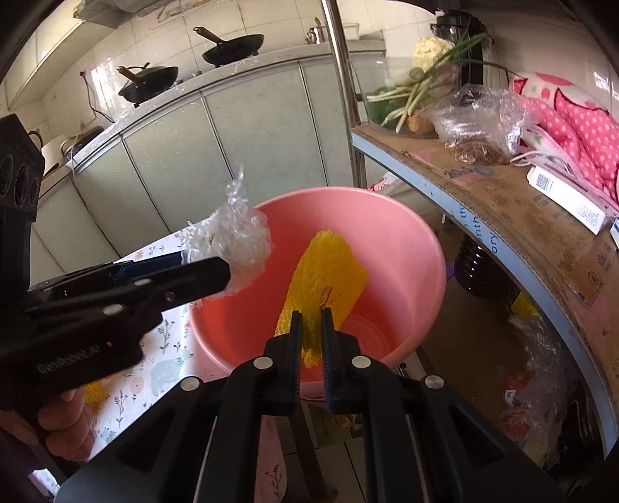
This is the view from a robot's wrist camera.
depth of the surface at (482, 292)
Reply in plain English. I'd estimate 0.505 m.
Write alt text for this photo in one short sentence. A black gripper holds a yellow item over a pink tub in a kitchen, with a cluttered shelf on the right.
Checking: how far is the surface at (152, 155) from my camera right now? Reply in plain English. It's roughly 0.778 m from the lens.
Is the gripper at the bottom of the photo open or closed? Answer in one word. Closed
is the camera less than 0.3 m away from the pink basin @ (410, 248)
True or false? true
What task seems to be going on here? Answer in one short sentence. A gripper seems to be putting a crumpled yellow item into a pink tub or taking it out.
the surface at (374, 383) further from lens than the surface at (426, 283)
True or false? false
